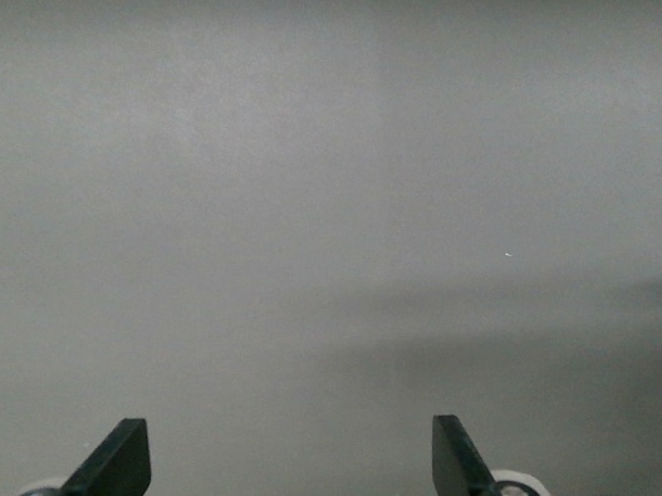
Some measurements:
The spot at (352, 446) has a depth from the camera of 23 in.
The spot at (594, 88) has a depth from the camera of 21 in.
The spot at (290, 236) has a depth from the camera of 22 in.
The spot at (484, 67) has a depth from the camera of 21 in.
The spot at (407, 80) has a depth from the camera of 21 in.
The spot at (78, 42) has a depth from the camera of 20 in.
